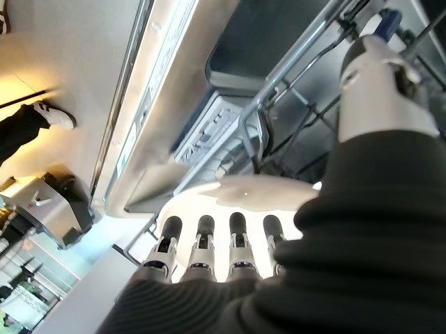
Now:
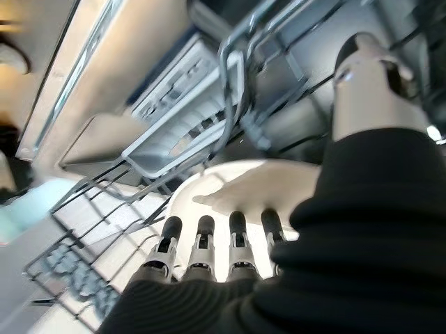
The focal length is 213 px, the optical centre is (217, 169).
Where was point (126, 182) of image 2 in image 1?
hidden
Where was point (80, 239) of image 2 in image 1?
hidden
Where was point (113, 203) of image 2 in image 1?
hidden
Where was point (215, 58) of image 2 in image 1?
[234, 105]
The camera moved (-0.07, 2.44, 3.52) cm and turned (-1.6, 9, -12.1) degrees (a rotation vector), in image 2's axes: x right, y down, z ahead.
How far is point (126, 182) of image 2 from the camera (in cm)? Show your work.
Match in image 1: hidden, so can't triangulate
Depth ≈ 31.3 cm
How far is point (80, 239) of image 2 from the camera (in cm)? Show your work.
Match in image 1: hidden, so can't triangulate
Depth ≈ 31.0 cm
